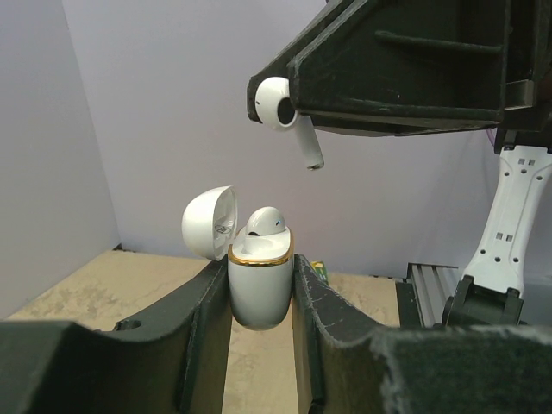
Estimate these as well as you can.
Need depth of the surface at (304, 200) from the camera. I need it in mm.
726 mm
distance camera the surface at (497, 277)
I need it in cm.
39.3 cm
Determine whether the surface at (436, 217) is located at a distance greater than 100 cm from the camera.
no
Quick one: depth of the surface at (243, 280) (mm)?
111 mm
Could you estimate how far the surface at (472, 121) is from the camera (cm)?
11.6 cm
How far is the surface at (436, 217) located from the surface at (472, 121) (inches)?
24.0 in
